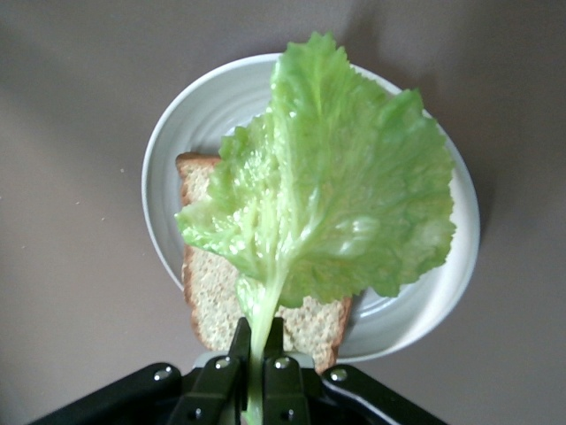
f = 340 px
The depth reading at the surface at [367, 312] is 9.1 inches.
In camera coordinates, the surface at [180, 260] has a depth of 9.8 inches.
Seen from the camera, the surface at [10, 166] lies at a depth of 11.6 inches.
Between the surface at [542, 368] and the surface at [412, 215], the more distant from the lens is the surface at [542, 368].
